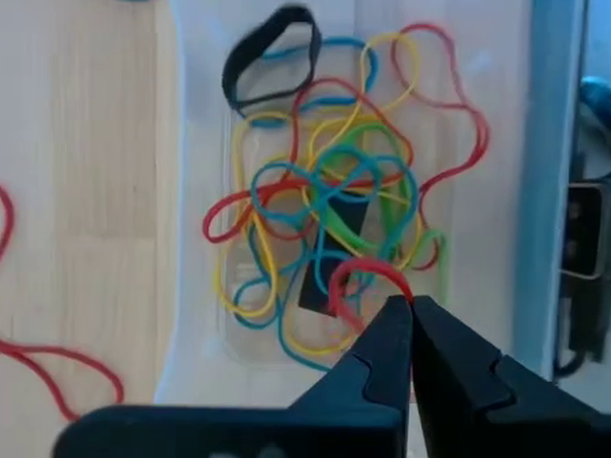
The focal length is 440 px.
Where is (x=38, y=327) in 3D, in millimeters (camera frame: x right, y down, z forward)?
(-127, 48, 226)

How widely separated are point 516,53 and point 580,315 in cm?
13.9

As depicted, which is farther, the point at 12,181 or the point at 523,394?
the point at 12,181

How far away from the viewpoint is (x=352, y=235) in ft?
0.699

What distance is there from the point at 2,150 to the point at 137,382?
126mm

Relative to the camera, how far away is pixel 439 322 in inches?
3.34

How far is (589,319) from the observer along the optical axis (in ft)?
0.662

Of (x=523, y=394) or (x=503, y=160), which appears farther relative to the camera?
(x=503, y=160)

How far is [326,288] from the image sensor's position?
21.6 centimetres

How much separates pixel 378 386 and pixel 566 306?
0.198 meters

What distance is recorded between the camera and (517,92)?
0.729 ft

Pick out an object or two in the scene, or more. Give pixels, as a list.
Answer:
- clear bin (202, 194)

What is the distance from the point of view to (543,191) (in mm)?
221

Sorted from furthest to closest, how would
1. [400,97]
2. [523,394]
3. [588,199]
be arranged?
1. [400,97]
2. [588,199]
3. [523,394]

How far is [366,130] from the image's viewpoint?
21.9 cm

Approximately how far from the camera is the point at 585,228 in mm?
190

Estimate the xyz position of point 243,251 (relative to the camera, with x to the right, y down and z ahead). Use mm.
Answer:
(-30, 11, 224)
